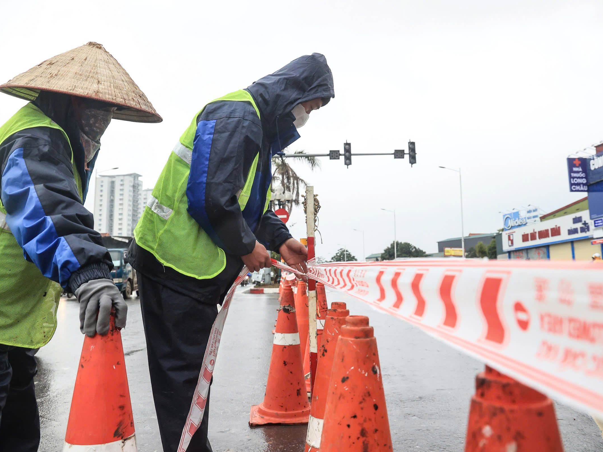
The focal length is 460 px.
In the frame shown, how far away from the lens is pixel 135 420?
3.75 m

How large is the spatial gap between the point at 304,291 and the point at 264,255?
4.31 meters

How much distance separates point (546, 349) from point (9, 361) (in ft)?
7.56

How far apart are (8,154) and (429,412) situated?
11.8 feet

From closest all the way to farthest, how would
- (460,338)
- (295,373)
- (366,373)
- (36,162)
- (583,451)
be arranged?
(460,338)
(366,373)
(36,162)
(583,451)
(295,373)

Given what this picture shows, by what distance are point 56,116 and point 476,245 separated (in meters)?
66.5

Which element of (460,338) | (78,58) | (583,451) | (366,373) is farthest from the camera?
(583,451)

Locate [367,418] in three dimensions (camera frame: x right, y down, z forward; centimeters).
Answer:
(22, 63, 150)

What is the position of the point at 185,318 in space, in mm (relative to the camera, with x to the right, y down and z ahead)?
(-567, 454, 2236)

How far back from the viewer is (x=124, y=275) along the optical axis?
1932cm

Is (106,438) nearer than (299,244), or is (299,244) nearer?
(106,438)

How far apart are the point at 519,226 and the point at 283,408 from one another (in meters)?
47.7

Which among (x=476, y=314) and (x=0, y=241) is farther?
(x=0, y=241)

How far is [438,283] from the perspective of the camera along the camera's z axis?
120 centimetres

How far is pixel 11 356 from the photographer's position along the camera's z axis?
2169 millimetres

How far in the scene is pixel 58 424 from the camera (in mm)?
3760

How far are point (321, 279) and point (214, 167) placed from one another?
1349 mm

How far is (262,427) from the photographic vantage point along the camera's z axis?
11.9 feet

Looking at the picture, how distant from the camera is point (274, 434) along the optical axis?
345cm

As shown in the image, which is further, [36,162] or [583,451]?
[583,451]

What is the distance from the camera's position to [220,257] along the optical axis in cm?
230

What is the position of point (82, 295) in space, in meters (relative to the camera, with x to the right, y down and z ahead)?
(-0.79, 0.25, 1.64)

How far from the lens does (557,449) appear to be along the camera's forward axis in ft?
2.69
